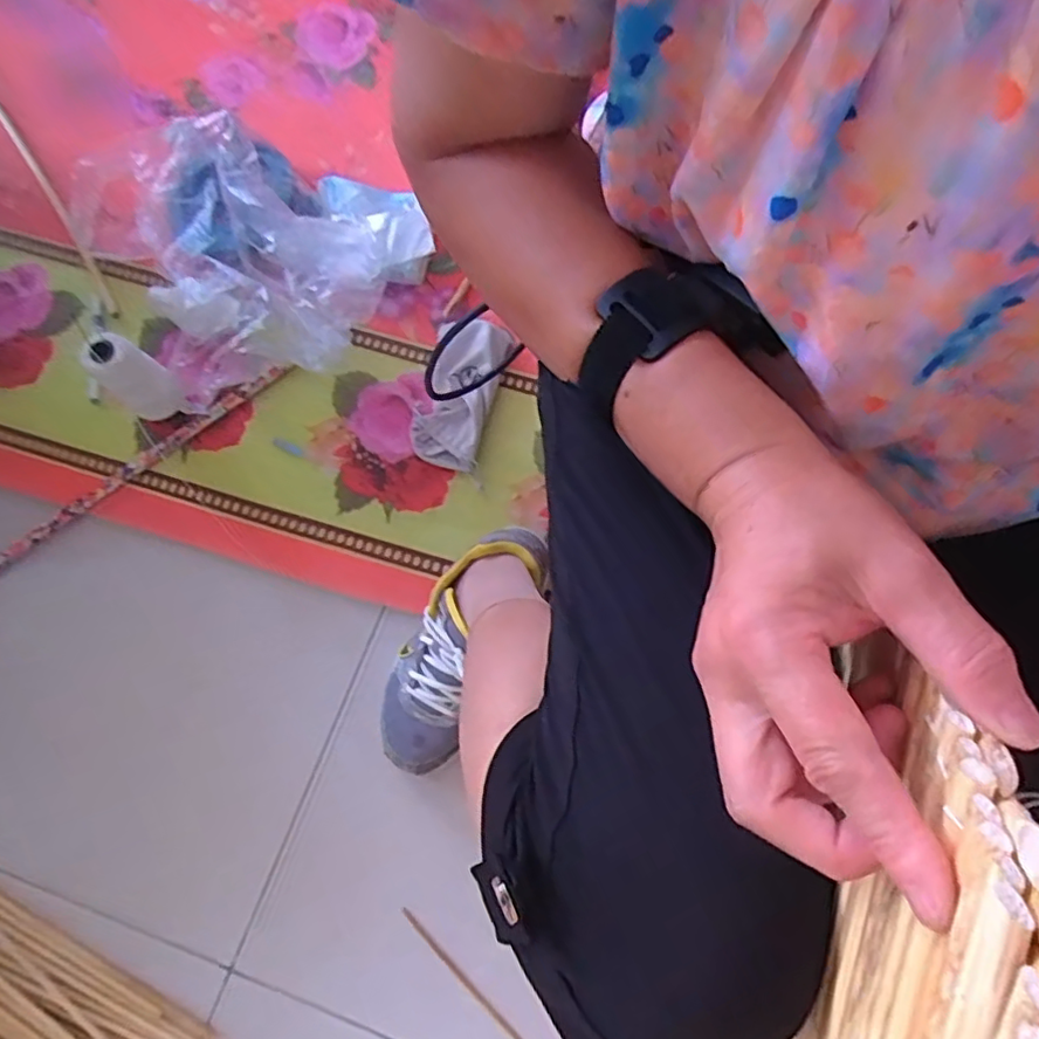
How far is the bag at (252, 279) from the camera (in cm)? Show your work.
Edge pixels: (171, 121), (335, 367)
Real span ~ 31.7 cm
Span in the image = sqrt((335 - 171)**2 + (367 - 121)**2) = 296 px
Focal length ~ 680 px
Depth = focal length * real span / span in the image = 680 * 31.7 / 296 = 72.8 cm
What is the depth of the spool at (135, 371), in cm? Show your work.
Edge pixels: (90, 339), (189, 412)
Real span ~ 12.4 cm
Span in the image = sqrt((189 - 90)**2 + (412 - 339)**2) = 123 px
Depth = focal length * real span / span in the image = 680 * 12.4 / 123 = 68.6 cm
